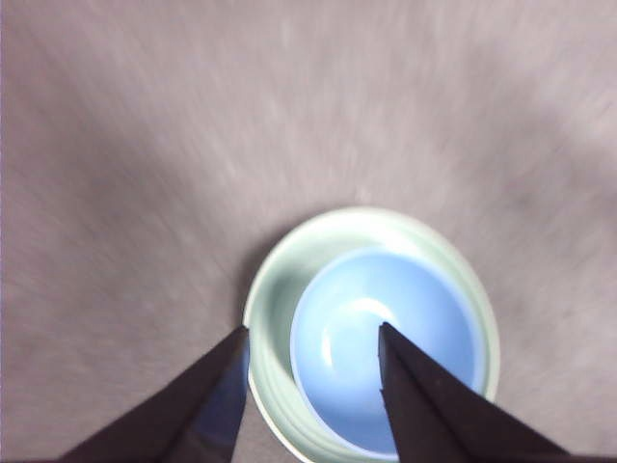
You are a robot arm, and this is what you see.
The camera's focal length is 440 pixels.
How far from the camera would you say the spot at pixel [203, 312] is?
~33 cm
Is the spot at pixel [427, 145] or is the bowl at [337, 352] the farther one from the camera? Not visible? Then just say NOT_FOUND.
the spot at pixel [427, 145]
Give a pixel on the plate, and its distance along the optical axis in cm. Not visible? Then just say NOT_FOUND.
[275, 300], 33 cm
What's the length of the vector from the spot at pixel [165, 329] to the spot at pixel [159, 31]?
~26 cm
